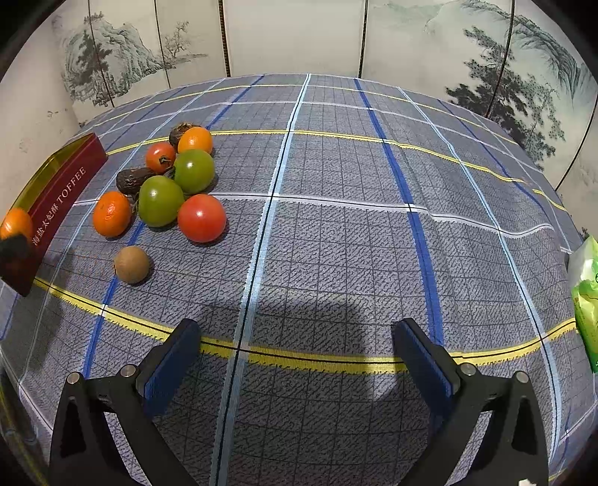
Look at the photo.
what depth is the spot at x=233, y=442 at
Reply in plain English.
The spot at x=233, y=442 appears at a camera distance of 79 millimetres.
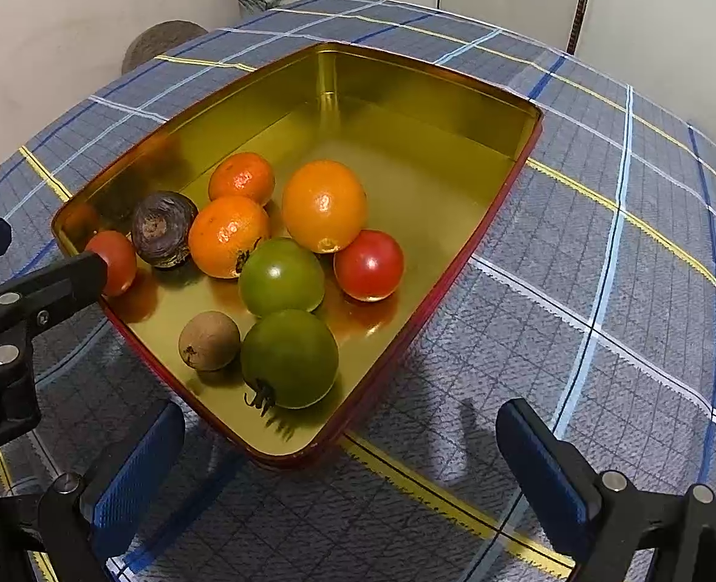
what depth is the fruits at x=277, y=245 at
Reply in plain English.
The fruits at x=277, y=245 appears at a camera distance of 145 millimetres.
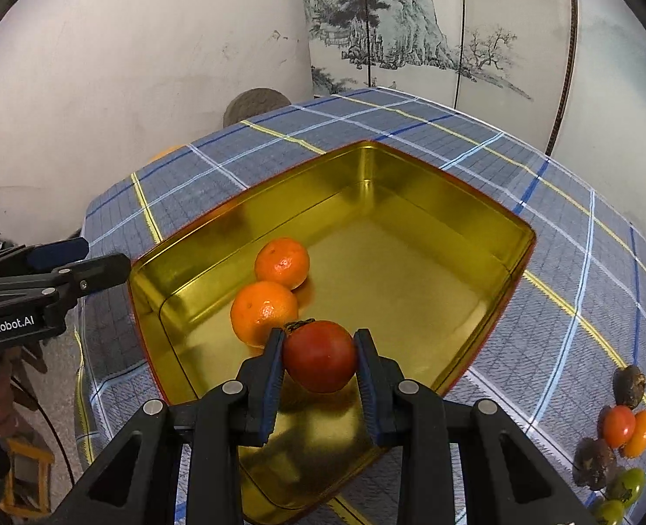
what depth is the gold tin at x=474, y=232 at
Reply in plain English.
The gold tin at x=474, y=232 appears at a camera distance of 198 millimetres.
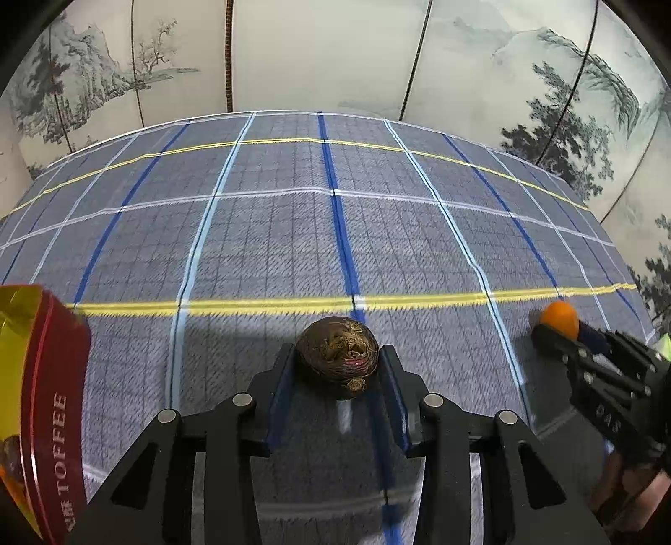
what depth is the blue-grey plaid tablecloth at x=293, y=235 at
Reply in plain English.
The blue-grey plaid tablecloth at x=293, y=235 appears at a camera distance of 175 millimetres.
